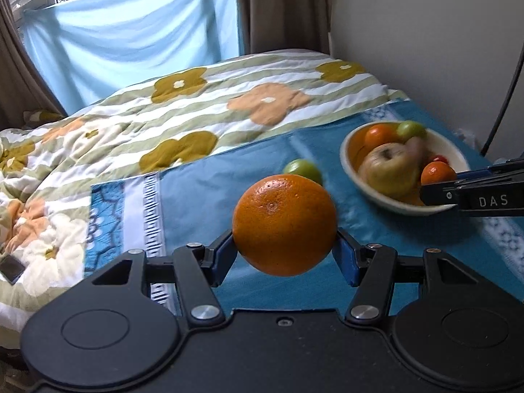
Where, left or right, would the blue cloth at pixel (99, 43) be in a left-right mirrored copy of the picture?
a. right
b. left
a
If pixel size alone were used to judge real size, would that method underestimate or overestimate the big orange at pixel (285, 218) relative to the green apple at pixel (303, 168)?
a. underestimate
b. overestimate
b
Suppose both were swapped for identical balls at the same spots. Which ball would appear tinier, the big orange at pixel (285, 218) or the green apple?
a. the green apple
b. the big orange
a
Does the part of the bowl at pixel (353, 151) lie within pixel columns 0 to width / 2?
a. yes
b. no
b
